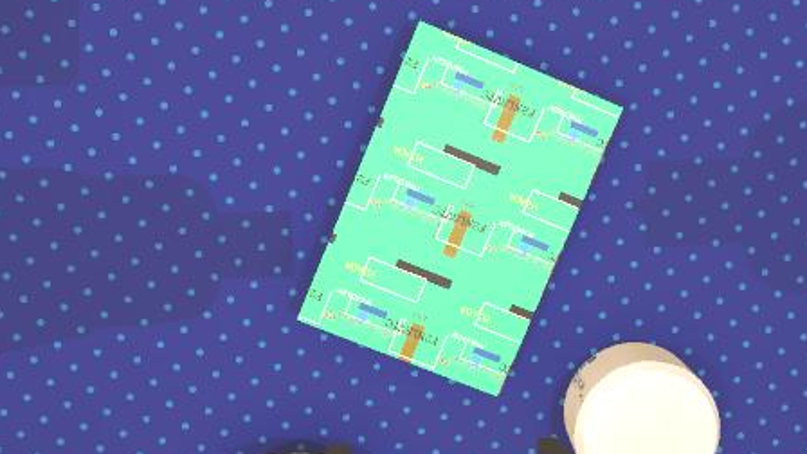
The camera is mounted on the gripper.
> Looking at the image, how far left or right of the fingertips is the can near (x=642, y=422) (centimeters)? Digits only. Positive means right.
11.4
> Looking at the image, how far left or right of the fingertips is the book near (x=458, y=209) (centimeters)? Digits only. Use signs: + is right.
1.1
> Does the TCP fall short of the book near (x=458, y=209) after 10cm along its heading? Write 1 for yes and 0 for no.
1
